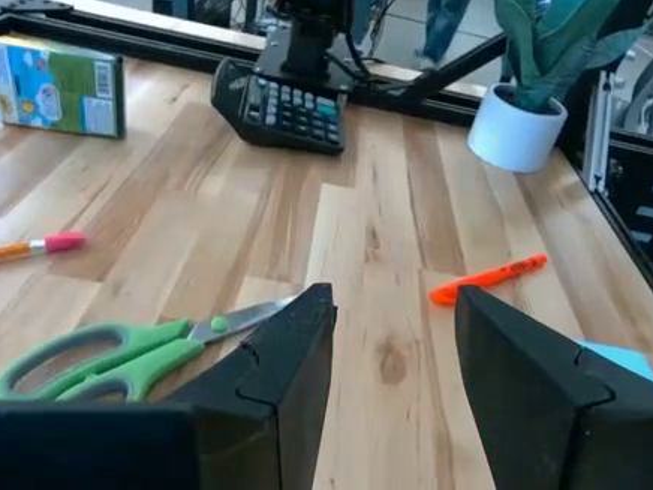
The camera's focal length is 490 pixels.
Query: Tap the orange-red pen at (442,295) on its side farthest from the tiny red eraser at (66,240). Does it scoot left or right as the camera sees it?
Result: left
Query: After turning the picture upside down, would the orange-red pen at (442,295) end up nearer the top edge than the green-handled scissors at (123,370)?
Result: no
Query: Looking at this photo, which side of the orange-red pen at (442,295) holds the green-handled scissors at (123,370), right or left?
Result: left
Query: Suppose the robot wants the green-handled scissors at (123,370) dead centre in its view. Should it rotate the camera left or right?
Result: left
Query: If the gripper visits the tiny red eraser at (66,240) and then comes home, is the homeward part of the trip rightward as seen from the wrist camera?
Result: yes
